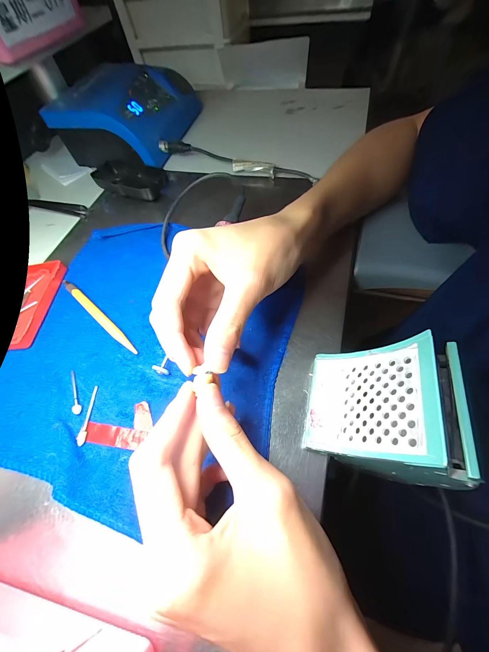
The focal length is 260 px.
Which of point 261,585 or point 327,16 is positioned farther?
point 327,16

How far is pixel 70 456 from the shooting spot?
0.19 metres

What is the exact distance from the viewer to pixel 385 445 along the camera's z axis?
0.15 metres

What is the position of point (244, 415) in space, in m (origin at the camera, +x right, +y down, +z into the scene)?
(0.000, 0.071, 0.203)

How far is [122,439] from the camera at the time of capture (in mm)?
199

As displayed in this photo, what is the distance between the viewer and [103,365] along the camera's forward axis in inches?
9.23

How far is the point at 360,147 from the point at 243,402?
27.5 cm

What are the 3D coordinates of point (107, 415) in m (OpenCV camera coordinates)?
(-0.112, 0.073, 0.211)

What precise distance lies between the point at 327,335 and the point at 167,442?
16.6cm

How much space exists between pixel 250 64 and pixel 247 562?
2.680ft

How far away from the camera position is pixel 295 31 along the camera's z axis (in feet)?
2.99

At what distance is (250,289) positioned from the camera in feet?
0.52

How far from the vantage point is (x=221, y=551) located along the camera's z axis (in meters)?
0.11

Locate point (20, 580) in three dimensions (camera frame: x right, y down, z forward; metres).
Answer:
(-0.142, 0.161, 0.163)

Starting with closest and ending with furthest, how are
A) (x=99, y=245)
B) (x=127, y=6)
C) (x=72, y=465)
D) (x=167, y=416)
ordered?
(x=167, y=416)
(x=72, y=465)
(x=99, y=245)
(x=127, y=6)

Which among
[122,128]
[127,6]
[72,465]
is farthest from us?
[127,6]

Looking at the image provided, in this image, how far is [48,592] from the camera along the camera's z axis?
15.8 centimetres

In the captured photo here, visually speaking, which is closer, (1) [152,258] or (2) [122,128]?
(1) [152,258]

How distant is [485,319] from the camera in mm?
219

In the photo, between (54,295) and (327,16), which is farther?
(327,16)

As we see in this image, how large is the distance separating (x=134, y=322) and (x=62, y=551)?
175 mm

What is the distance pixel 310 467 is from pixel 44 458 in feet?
0.66

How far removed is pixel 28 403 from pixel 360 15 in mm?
1364
